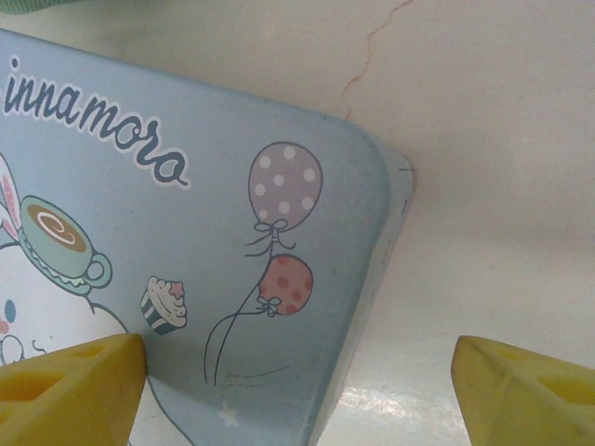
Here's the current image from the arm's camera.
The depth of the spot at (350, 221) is 6.5 centimetres.
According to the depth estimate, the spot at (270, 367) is 7.7 centimetres from the camera.
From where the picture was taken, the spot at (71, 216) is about 9.6 centimetres away.
